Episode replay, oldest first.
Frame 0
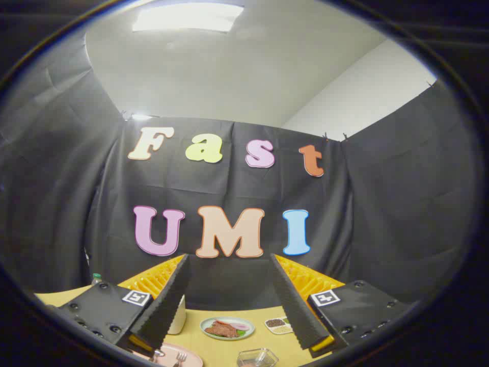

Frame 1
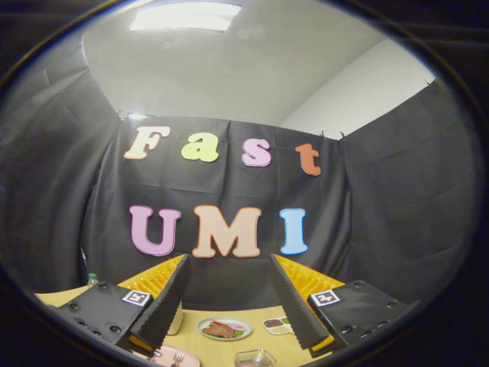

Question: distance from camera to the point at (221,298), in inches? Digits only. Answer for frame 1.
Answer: 25.7

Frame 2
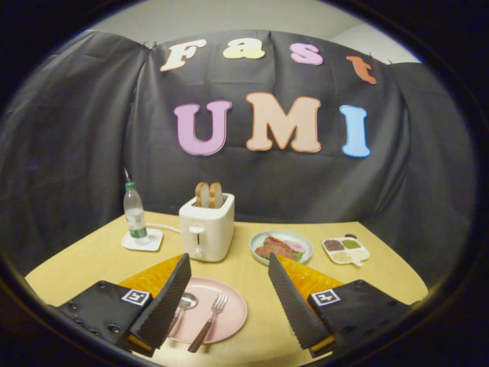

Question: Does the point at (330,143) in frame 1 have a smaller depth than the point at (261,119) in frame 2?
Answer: No

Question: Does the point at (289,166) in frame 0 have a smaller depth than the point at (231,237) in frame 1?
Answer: No

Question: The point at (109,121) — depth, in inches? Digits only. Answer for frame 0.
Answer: 34.1

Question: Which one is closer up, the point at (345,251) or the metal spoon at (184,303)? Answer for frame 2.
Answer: metal spoon at (184,303)

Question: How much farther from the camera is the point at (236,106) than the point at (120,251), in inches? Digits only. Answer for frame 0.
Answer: 58.3

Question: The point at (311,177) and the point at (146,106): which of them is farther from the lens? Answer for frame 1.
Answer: point at (146,106)

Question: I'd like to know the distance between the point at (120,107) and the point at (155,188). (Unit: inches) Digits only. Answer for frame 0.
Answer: 94.0

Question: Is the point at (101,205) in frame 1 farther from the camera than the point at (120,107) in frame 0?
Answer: No

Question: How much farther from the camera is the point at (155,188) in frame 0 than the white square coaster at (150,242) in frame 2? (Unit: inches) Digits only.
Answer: 14.3

